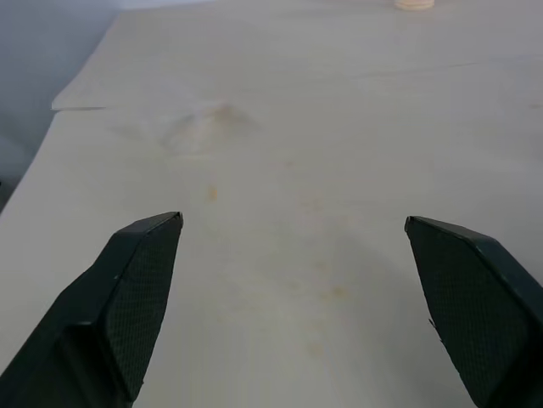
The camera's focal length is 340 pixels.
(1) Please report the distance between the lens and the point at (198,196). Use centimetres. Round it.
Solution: about 21 centimetres
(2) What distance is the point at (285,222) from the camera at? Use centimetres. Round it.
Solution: about 19 centimetres
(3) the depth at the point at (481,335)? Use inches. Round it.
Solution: about 3 inches
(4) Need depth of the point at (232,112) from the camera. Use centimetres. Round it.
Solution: about 29 centimetres
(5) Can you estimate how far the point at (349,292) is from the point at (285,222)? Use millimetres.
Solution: about 55 millimetres
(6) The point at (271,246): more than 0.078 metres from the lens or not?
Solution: yes
